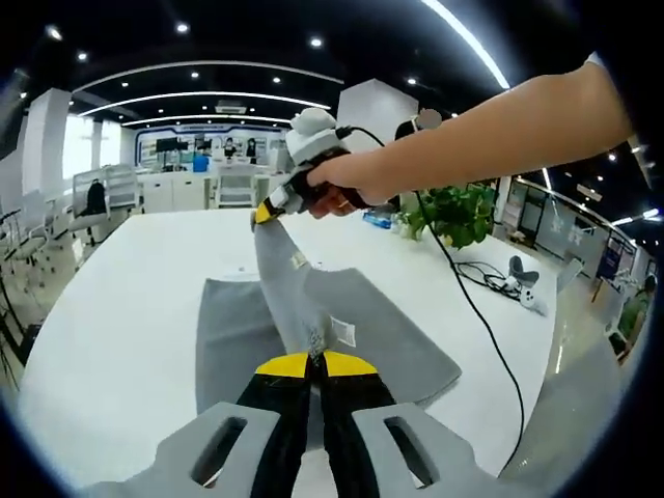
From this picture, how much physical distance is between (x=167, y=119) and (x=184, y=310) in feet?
21.430

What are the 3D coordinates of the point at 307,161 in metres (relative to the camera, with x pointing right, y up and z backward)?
(-0.027, 0.125, -0.280)

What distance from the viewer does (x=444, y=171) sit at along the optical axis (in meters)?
0.185

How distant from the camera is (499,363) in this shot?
286mm

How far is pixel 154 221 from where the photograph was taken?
2.258ft

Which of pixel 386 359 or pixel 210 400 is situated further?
pixel 386 359

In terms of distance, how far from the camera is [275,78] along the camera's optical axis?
3.186 metres

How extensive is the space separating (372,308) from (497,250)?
118.4 centimetres

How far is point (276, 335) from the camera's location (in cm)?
32.0

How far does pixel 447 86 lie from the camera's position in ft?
7.532

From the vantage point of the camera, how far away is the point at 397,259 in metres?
0.691

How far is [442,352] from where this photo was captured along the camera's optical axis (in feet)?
1.055

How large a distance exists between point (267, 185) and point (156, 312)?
2.476m

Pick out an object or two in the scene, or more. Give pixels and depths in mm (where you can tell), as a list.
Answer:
- grey towel (310, 322)
- black cable (494, 342)
- white table (115, 311)
- potted green plant (457, 211): 683 mm

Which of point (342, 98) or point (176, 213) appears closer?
point (176, 213)

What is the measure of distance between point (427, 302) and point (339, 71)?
3.832 meters

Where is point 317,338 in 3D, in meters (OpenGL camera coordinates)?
(-0.006, -0.051, -0.125)

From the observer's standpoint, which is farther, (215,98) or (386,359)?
(215,98)
